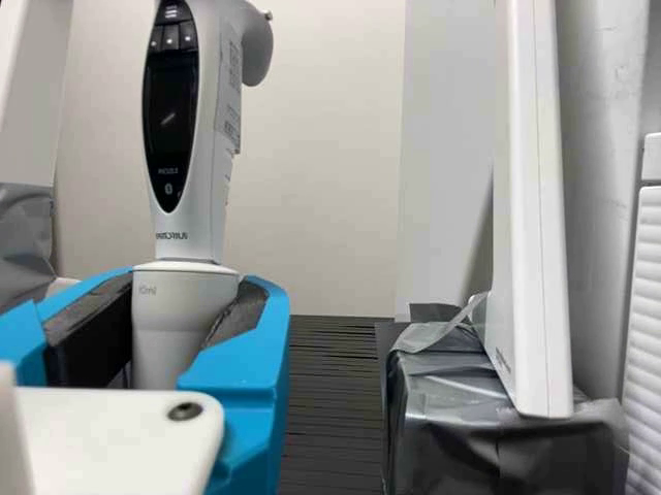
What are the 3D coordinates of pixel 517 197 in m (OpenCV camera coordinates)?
(0.078, -0.021, 0.187)

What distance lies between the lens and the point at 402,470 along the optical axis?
187 mm

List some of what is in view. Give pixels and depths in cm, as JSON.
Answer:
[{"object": "pipette", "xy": [191, 134], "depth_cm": 11.7}]

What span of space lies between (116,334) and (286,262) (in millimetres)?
806

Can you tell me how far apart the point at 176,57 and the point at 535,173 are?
0.14 m

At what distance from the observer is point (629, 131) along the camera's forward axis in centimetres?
19.8

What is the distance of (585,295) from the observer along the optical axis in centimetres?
22.4

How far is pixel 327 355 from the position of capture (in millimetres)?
563

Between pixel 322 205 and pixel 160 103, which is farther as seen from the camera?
pixel 322 205

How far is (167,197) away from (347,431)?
13.03 inches

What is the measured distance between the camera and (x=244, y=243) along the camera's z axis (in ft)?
3.05

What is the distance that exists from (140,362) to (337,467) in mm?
279

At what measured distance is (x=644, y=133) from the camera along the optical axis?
0.19m

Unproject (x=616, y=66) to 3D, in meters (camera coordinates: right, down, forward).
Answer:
(0.128, -0.082, 0.204)

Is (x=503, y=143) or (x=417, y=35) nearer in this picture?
(x=503, y=143)

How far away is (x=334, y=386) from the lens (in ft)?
1.57

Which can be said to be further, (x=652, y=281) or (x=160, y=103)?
(x=652, y=281)

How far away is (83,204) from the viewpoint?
38.61 inches
